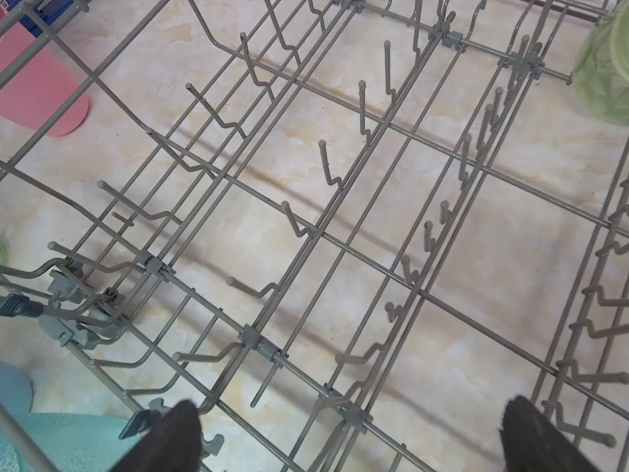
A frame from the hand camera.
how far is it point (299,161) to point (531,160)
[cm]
20.9 centimetres
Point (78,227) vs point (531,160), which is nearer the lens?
Point (531,160)
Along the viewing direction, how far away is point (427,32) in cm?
35.3 centimetres
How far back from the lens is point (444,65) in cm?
33.6 centimetres
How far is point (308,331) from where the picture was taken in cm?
29.9 centimetres
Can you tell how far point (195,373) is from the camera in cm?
31.0 centimetres
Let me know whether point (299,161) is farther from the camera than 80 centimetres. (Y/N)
N
